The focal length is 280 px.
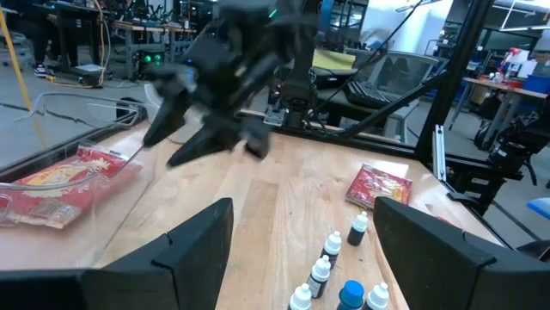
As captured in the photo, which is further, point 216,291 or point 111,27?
point 111,27

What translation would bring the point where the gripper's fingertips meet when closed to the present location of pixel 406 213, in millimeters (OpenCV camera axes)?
(31, -2, -22)

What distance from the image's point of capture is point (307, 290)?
243mm

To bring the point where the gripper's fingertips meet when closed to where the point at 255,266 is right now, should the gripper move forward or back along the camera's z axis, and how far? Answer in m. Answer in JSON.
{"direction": "forward", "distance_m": 0.209}

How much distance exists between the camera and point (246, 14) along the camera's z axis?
29.9 cm

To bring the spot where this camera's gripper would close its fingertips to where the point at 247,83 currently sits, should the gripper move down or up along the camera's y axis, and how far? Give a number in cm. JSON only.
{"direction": "up", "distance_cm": 10.5}

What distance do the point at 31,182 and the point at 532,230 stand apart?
10.283 ft

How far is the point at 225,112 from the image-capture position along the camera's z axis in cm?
32.3

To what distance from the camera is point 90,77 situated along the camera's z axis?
398.6cm

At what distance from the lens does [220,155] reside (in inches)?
22.43

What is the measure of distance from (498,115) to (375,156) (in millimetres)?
3818

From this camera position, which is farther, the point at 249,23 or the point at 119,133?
the point at 119,133

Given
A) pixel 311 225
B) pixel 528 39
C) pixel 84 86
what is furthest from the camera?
pixel 528 39

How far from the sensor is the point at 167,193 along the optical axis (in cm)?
41.7

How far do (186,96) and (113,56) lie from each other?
206.75 inches

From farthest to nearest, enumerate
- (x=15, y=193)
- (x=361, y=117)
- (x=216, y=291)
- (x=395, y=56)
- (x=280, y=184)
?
1. (x=395, y=56)
2. (x=361, y=117)
3. (x=280, y=184)
4. (x=15, y=193)
5. (x=216, y=291)

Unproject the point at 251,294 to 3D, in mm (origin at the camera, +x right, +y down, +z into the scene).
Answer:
(-26, 139, 283)

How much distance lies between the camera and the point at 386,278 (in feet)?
1.100

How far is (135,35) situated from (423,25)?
4.646 m

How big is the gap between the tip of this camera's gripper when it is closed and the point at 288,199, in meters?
0.358

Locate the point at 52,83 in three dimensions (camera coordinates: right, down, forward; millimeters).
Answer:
(-3019, -1009, 3705)

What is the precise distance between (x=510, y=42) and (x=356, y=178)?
5.515 m

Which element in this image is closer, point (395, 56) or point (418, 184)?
point (418, 184)

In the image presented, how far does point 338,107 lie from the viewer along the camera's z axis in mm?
1038

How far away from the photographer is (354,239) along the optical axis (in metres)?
0.379

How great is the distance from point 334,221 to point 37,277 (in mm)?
417

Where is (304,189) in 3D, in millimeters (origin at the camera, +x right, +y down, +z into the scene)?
(49, 57, 501)
